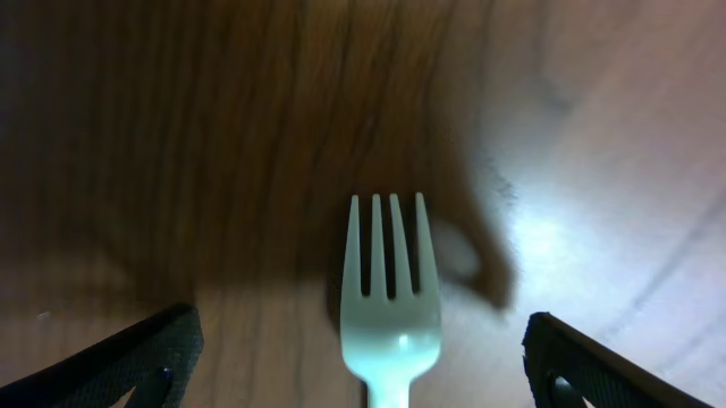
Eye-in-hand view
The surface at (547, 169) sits 8.8 cm from the camera.
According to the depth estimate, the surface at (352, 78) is 7.9 cm from the camera.
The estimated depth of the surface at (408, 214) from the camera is 9.1 cm.
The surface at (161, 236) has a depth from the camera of 9.1 cm.
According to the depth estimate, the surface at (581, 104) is 8.2 cm from the camera.
